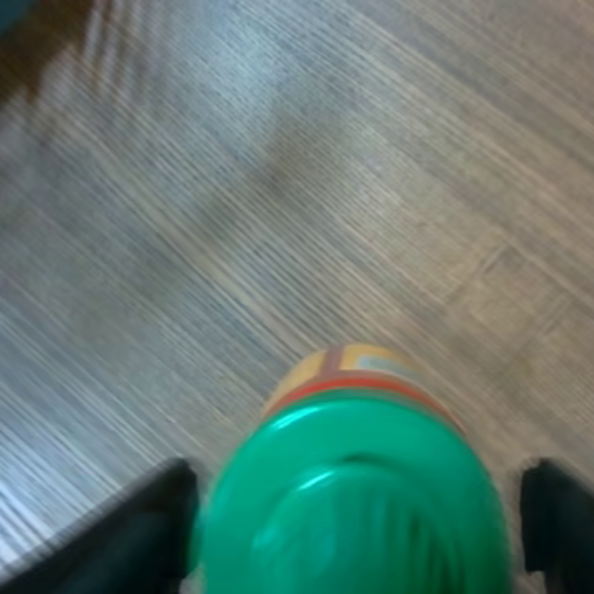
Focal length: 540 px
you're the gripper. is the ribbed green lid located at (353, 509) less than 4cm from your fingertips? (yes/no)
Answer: Yes.
